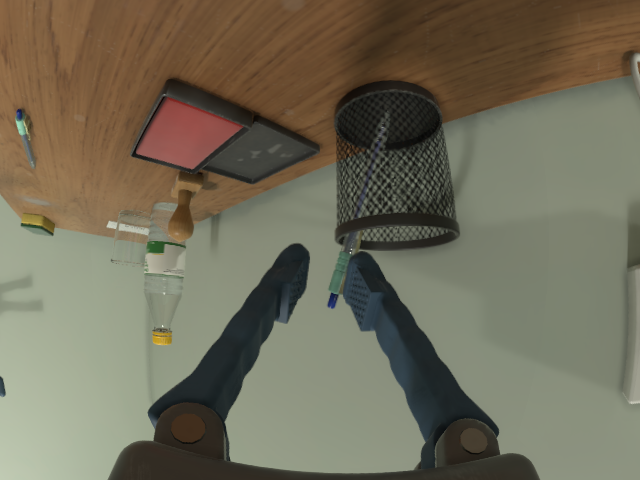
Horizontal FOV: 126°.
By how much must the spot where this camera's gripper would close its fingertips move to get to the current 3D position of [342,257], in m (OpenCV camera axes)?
(0.010, -0.008, 0.011)

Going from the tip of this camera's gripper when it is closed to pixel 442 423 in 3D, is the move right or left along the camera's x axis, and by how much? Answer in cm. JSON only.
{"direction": "right", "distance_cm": 3.5}

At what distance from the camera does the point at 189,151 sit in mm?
230

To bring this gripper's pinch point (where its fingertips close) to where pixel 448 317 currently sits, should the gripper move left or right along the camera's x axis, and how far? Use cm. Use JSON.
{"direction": "right", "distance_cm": 9.4}

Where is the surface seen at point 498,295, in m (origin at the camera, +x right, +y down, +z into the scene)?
(0.127, 0.040, 0.178)

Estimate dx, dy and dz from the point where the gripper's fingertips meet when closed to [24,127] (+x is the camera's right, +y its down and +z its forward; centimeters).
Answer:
(-27.3, -12.2, -2.4)

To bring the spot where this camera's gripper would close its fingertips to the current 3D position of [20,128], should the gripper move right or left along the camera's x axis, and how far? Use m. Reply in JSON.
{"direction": "left", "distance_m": 0.274}

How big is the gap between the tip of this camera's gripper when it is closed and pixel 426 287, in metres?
0.10

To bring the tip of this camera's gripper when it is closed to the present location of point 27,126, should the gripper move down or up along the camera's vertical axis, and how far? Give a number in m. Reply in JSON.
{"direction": "up", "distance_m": 0.122}

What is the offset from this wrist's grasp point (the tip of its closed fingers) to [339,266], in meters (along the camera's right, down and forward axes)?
(0.008, -0.003, 0.010)

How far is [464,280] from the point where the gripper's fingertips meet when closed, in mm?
108

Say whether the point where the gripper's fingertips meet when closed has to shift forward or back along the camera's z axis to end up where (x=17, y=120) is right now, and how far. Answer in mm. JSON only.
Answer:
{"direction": "back", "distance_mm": 38}

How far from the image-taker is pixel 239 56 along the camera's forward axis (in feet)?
0.47

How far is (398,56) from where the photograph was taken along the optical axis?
0.14 metres

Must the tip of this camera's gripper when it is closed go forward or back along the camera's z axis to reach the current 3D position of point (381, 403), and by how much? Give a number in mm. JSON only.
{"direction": "forward", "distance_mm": 52}

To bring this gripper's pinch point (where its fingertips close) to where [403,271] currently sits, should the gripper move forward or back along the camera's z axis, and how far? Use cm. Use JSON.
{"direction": "forward", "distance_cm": 6.2}

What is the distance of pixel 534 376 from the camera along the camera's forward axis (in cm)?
14.7

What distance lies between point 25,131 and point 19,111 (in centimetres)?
3.5
